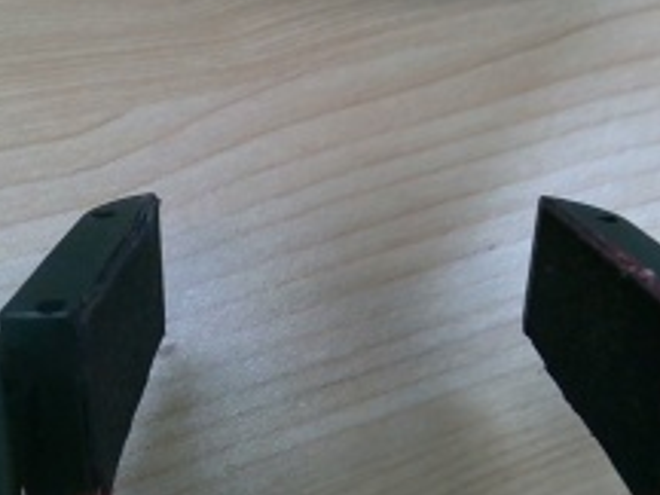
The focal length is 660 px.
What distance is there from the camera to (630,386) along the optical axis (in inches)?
3.15

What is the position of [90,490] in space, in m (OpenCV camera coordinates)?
(-0.026, 0.026, 0.071)

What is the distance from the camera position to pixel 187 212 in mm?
132

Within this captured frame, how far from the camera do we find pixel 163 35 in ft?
0.51

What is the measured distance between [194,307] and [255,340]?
0.01 metres

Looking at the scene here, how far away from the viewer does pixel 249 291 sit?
0.412ft

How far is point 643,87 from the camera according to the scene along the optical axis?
16.2 centimetres

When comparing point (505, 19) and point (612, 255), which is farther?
point (505, 19)

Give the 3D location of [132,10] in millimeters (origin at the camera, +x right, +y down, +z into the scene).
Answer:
(-49, -59, 158)

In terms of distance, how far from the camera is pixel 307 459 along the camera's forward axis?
0.11 m

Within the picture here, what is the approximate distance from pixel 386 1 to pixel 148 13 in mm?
61

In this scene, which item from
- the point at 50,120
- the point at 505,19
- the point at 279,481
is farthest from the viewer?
the point at 505,19

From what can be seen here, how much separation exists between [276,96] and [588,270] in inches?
3.37

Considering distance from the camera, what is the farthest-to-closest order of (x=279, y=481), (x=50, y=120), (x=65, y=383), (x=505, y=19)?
(x=505, y=19)
(x=50, y=120)
(x=279, y=481)
(x=65, y=383)

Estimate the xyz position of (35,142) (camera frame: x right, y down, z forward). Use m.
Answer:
(-0.063, -0.023, 0.136)

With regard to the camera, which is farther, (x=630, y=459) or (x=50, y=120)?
(x=50, y=120)

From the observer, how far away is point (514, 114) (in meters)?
0.15

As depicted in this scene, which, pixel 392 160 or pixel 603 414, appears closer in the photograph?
pixel 603 414

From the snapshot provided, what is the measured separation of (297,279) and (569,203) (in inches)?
2.07

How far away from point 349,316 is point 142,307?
0.158 ft

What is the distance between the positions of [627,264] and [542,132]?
0.255ft

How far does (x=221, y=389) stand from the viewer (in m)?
0.12

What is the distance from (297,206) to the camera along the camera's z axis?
0.446 feet
